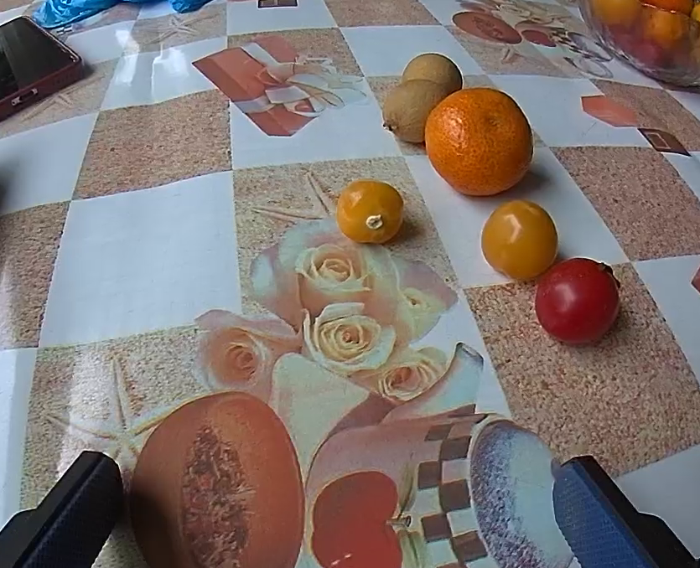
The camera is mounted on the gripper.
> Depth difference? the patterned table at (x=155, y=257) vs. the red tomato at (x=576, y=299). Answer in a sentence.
The difference in camera distance, the patterned table at (x=155, y=257) minus the red tomato at (x=576, y=299), is 2.8 cm.
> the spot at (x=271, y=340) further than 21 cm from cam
no
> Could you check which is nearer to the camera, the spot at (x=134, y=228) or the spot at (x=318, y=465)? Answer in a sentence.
Between the spot at (x=134, y=228) and the spot at (x=318, y=465), the one that comes first in depth is the spot at (x=318, y=465).
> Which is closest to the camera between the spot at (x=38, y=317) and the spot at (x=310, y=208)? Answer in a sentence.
Weighing the spot at (x=38, y=317) against the spot at (x=310, y=208) for camera distance, the nearer is the spot at (x=38, y=317).
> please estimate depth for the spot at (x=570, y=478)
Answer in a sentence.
From the look of it, the spot at (x=570, y=478) is 9.9 cm from the camera.
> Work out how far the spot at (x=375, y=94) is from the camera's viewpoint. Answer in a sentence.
From the viewpoint of this photo, the spot at (x=375, y=94) is 22.2 cm away.
